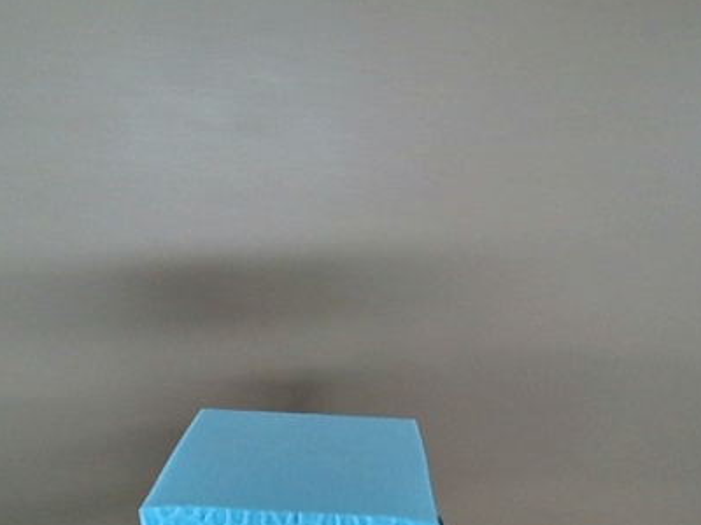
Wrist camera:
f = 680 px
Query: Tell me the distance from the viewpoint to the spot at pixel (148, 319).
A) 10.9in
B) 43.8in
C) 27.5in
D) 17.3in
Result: A)
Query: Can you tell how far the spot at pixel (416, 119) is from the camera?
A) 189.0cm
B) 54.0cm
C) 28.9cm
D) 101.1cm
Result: C)
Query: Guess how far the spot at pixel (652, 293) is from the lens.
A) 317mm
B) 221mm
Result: A)
